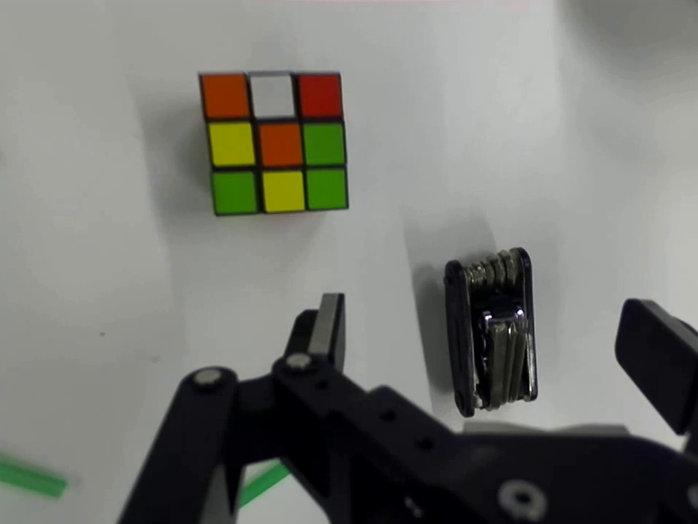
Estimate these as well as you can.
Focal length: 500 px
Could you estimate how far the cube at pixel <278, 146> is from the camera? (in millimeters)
195 mm
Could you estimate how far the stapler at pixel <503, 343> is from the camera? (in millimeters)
245 mm
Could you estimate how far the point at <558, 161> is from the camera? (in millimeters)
272 mm
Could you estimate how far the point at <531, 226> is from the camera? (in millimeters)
276 mm
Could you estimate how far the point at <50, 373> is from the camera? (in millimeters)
247 mm
